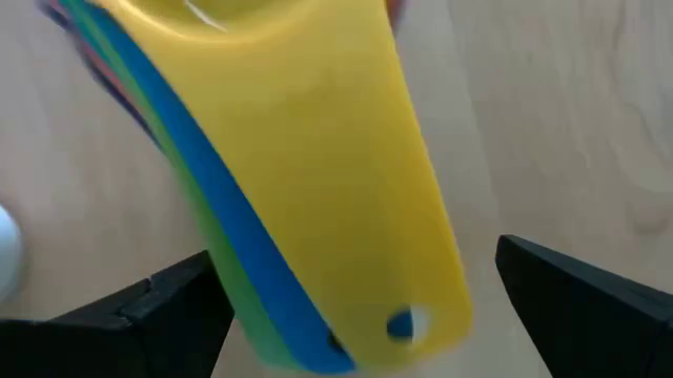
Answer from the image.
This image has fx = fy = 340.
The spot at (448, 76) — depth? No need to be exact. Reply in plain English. Estimated at 13 cm.
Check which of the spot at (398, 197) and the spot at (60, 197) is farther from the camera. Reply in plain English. The spot at (60, 197) is more distant.
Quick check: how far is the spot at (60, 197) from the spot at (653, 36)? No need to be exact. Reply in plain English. Just about 24 cm.
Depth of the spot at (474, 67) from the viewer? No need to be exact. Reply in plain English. The depth is 13 cm.
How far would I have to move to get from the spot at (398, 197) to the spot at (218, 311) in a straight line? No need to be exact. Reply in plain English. ~6 cm
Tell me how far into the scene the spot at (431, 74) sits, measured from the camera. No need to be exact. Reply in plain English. Looks like 13 cm.
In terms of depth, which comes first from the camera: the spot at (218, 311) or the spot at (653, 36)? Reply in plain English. The nearer one is the spot at (218, 311).
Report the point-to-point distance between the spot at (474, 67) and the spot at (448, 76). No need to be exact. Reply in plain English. Looks like 1 cm.
